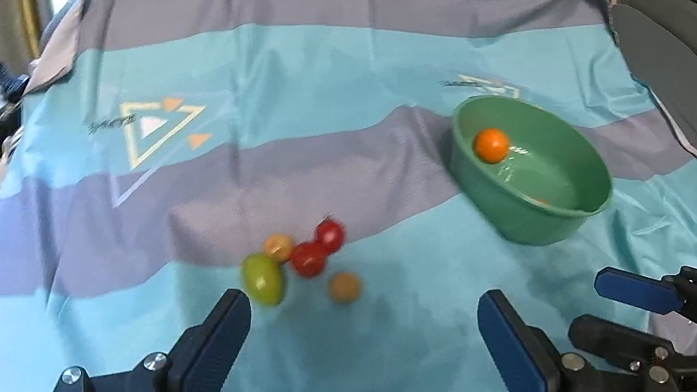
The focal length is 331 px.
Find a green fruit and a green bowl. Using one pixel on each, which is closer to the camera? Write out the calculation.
Green fruit: at (262, 279), depth ~ 24.1 cm
Green bowl: at (528, 224), depth ~ 28.8 cm
Comparison: 24.1 < 28.8
Closer: green fruit
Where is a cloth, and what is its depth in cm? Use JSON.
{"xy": [313, 95], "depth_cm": 45.5}
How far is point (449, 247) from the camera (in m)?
0.293
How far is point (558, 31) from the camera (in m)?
0.586
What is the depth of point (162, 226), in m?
0.257
